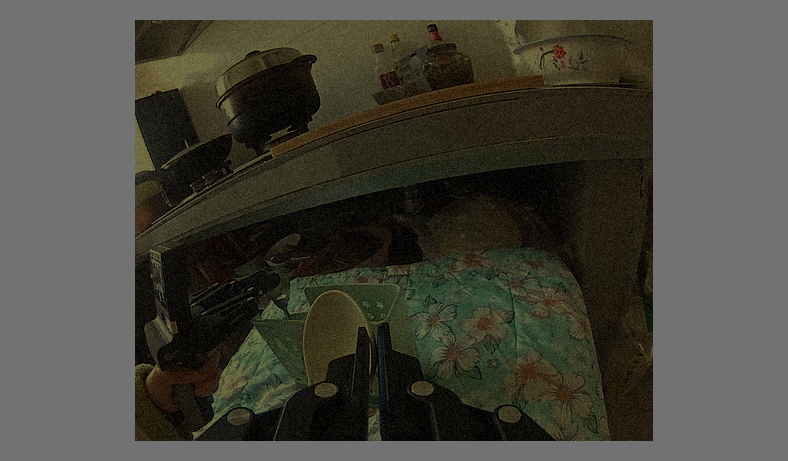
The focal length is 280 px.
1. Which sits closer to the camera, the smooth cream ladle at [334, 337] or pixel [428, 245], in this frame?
The smooth cream ladle at [334, 337]
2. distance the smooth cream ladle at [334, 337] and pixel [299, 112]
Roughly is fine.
About 67 centimeters
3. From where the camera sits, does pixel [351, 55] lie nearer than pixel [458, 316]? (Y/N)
N
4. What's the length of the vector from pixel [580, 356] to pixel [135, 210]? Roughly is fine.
About 139 centimeters
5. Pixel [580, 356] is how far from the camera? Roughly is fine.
About 26 centimeters
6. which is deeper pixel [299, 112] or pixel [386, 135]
Pixel [299, 112]
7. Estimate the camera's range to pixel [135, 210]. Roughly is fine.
About 77 centimeters
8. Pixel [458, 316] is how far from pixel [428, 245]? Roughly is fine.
About 32 centimeters
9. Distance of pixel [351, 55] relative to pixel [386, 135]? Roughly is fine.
About 68 centimeters
